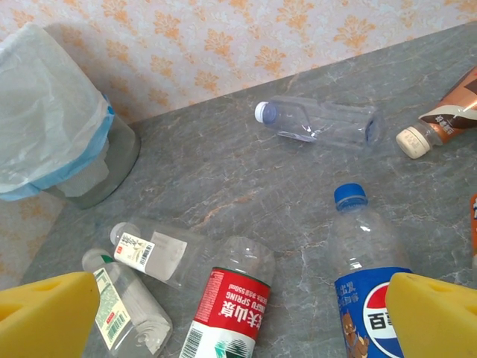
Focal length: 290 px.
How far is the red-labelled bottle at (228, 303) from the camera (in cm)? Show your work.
Actual span: about 6.1 cm
Edges: (204, 294), (262, 316)
Span in pixels = sqrt((262 - 204)^2 + (316 - 294)^2) = 62 px
Depth = focal length * actual span / span in pixels = 290 * 6.1 / 62 = 28.5 cm
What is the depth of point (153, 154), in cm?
60.5
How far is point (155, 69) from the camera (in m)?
0.597
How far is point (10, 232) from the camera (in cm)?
65.8
